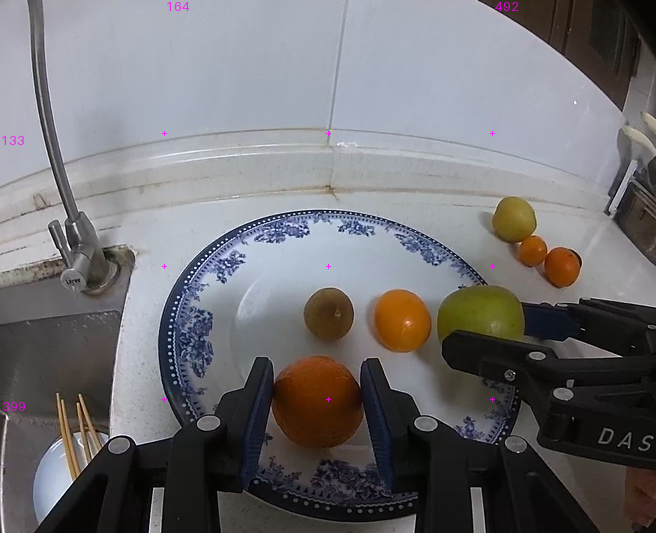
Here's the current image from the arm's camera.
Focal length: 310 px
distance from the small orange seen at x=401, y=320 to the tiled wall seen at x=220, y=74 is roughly 0.24 meters
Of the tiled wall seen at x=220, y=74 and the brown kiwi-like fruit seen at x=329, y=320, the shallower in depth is the brown kiwi-like fruit.
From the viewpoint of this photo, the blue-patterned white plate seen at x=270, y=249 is 0.21 meters away.
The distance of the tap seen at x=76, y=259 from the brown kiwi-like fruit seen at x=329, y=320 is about 0.18 meters.
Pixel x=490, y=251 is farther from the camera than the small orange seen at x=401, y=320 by 0.11 meters.
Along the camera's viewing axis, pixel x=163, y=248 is 0.22 meters out.
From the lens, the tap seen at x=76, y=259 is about 0.16 meters away.
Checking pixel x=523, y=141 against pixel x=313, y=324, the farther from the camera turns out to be pixel x=523, y=141.
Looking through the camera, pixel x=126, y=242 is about 0.22 meters away.
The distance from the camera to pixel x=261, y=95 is 0.24 meters.
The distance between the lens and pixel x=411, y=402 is 0.09 meters.
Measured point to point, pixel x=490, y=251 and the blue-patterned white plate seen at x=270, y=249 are 0.20 meters apart.
